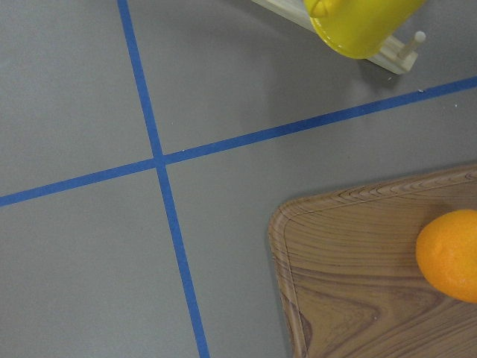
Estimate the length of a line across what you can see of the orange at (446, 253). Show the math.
Actual size ≈ 6.6 cm
Opposite edges: (446, 213), (446, 294)
Apparent size = 294 - 213 = 81 px
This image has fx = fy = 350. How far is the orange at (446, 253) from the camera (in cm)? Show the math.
Distance from the camera = focal length * actual size / apparent size = 350 * 6.6 / 81 = 28.5 cm
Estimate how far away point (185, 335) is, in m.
0.349
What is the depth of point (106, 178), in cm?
35.9
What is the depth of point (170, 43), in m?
0.356
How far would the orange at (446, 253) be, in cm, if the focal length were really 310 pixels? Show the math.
Distance from the camera = focal length * actual size / apparent size = 310 * 6.6 / 81 = 25.3 cm
